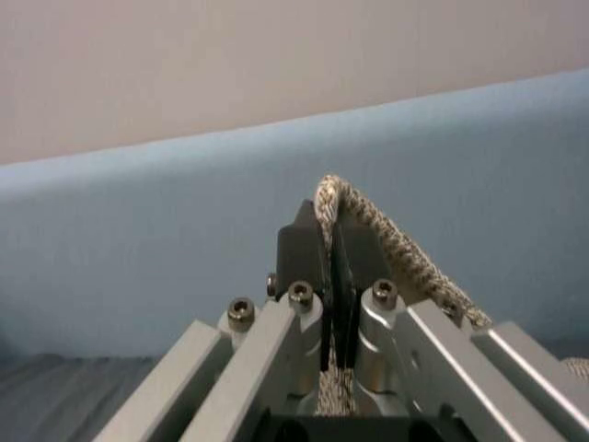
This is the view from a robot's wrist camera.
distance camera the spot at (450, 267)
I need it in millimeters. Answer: Roughly 583 mm.
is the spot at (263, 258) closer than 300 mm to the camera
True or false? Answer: false
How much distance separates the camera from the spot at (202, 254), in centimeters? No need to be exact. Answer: The camera is 64 cm from the spot at (202, 254).
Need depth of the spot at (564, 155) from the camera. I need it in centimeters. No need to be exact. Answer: I'd say 50 cm.
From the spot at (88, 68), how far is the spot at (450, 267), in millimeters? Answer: approx 868 mm
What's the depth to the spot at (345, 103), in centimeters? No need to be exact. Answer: The camera is 66 cm from the spot at (345, 103).
